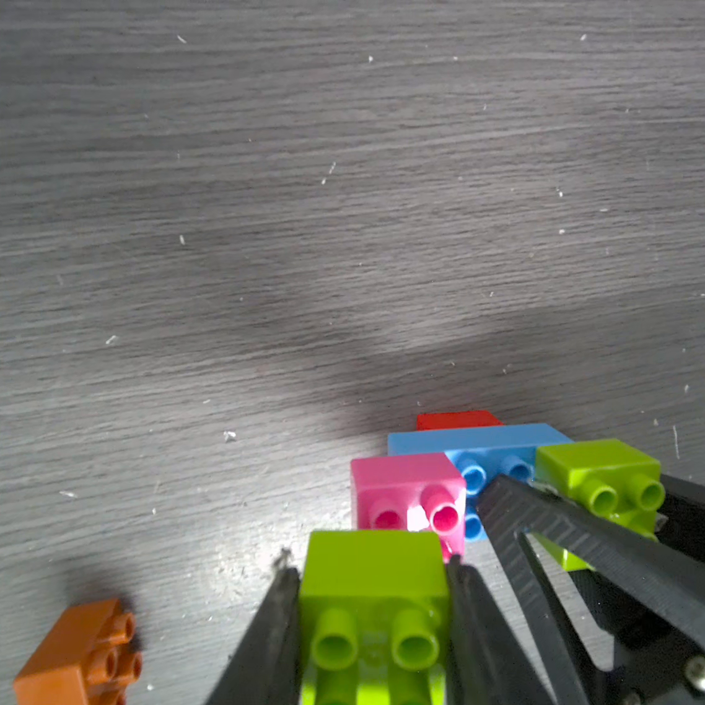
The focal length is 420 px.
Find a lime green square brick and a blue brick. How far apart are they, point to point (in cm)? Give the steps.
Lime green square brick: at (372, 586), depth ~ 8.0 cm
Blue brick: at (492, 450), depth ~ 13.9 cm
Difference in the image plane ~ 4.2 cm
Depth difference = 13.9 - 8.0 = 5.9 cm
Straight-line distance = sqrt(difference in the image plane**2 + depth difference**2) = sqrt(4.2**2 + 5.9**2) = 7.2 cm
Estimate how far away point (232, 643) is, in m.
0.172
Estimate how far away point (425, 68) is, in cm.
15.8
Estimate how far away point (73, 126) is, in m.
0.140
